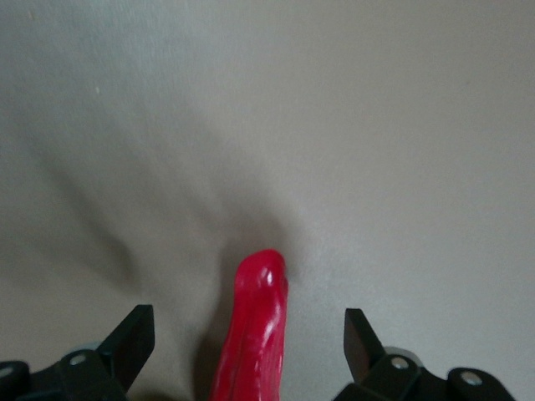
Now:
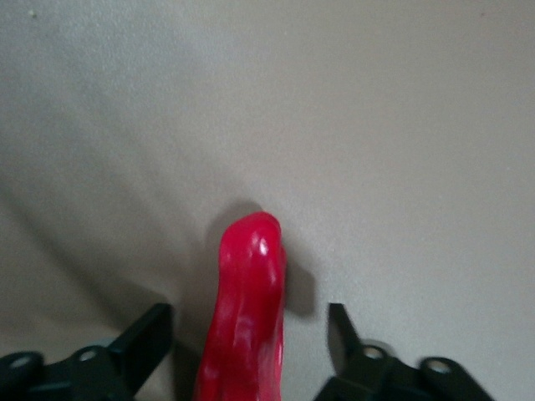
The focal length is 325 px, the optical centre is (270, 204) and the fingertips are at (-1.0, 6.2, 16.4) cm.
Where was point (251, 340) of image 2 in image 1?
[256, 353]
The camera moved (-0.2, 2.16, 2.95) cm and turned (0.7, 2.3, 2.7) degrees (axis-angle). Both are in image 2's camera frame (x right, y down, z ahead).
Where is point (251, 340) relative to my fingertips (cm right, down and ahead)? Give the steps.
In image 1: (256, 353)
Lens distortion: small
Corrected for the turn = (256, 353) rotated by (-0.7, -2.3, -2.7) degrees = (250, 359)
Disparity in y = 359 − 340 = 19 px
Pixels from centre = 359 − 204 = 155 px
Depth = (focal length × move down − pixels from centre × move ahead) ÷ disparity = (325 × 2.16 − 155 × 2.95) ÷ 19 = (702 − 457.25) ÷ 19 = 244.75 ÷ 19 = 12.9 cm
Right of the camera = (x − centre x) × depth ÷ focal length = (251 − 270) × 12.9 ÷ 325 = -0.8 cm
Down from the camera = (y − centre y) × depth ÷ focal length = (340 − 204) × 12.9 ÷ 325 = 5.4 cm
From the fingertips = (right, down, depth) − fingertips = (-0.8, 5.4, 12.9) − (-1.0, 6.2, 16.4) = (0.2, -0.8, -3.5) cm
If I closed now, would that point be between the fingertips? maybe
